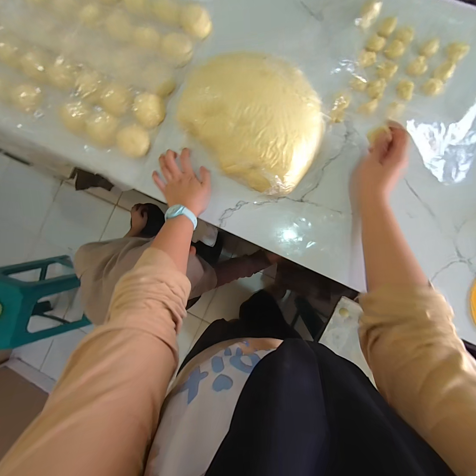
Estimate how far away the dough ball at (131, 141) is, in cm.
43.2
